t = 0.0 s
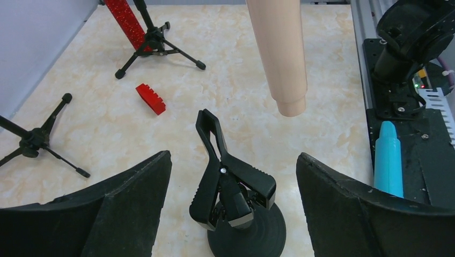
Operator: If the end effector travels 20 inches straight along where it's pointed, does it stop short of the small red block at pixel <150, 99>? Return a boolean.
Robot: false
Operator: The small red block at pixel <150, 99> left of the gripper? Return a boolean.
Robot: true
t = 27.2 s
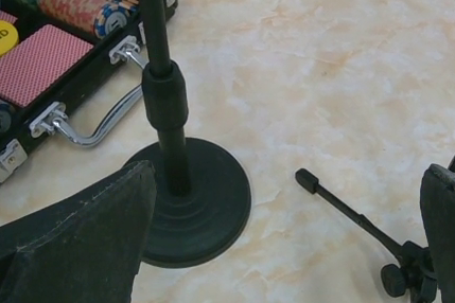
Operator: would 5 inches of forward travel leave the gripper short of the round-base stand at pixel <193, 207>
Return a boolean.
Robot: false
